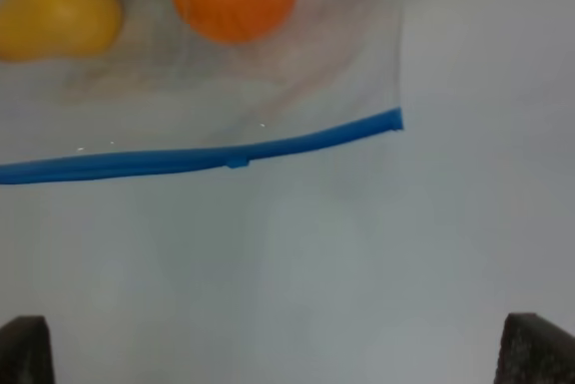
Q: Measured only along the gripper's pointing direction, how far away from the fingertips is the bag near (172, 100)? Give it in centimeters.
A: 30.6 centimeters.
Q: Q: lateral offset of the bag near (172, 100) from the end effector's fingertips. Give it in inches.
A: Left by 1.9 inches.
